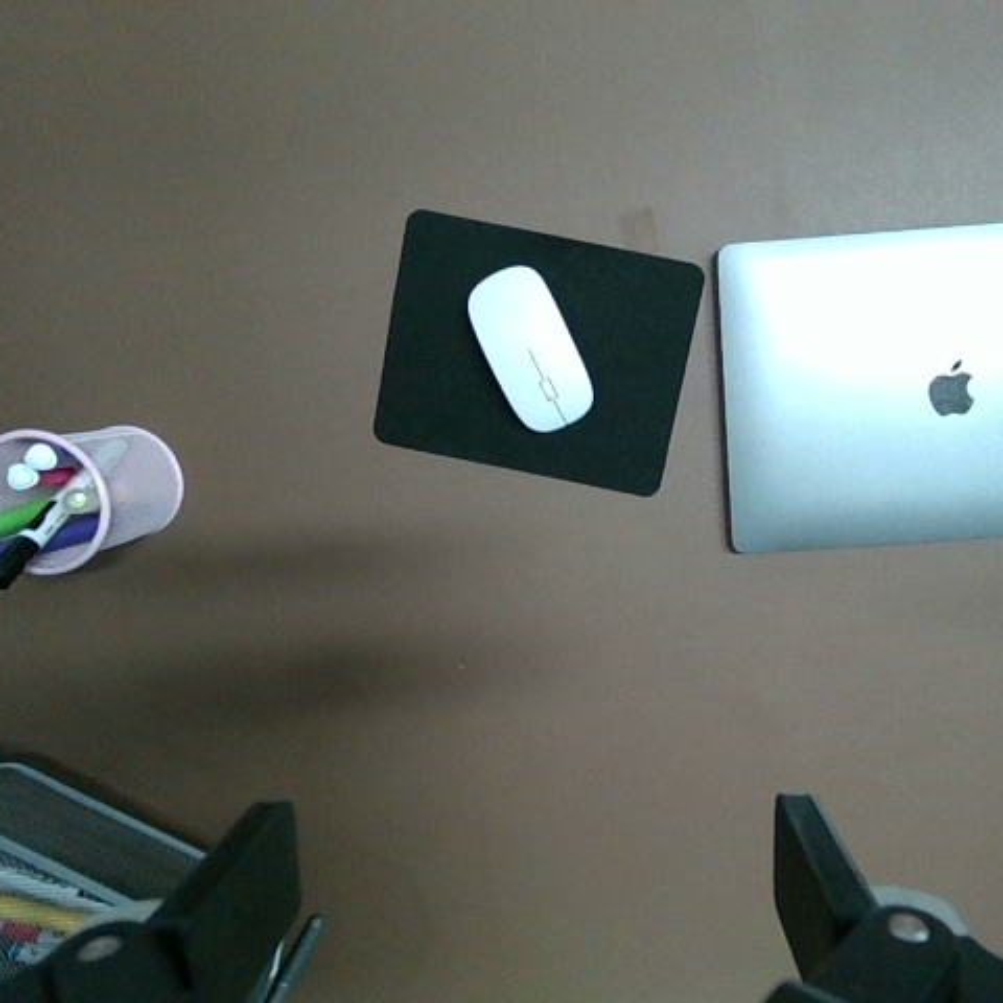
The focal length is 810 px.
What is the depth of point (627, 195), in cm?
53.8
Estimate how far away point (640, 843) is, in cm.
61.2
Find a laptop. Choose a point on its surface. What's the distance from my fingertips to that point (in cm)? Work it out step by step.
Where the fingertips would meet: pixel (540, 816), depth ~ 16.4 cm
Laptop: pixel (958, 381), depth ~ 54.4 cm
Forward = object depth - fingertip depth = 54.4 - 16.4 = 38.0 cm
Right of the fingertips ~ 25.7 cm
Down from the fingertips ~ -14.9 cm
Straight-line distance = sqrt(forward**2 + right**2 + down**2) = sqrt(38.0**2 + 25.7**2 + (-14.9)**2) = 48.2 cm
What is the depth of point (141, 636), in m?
0.60
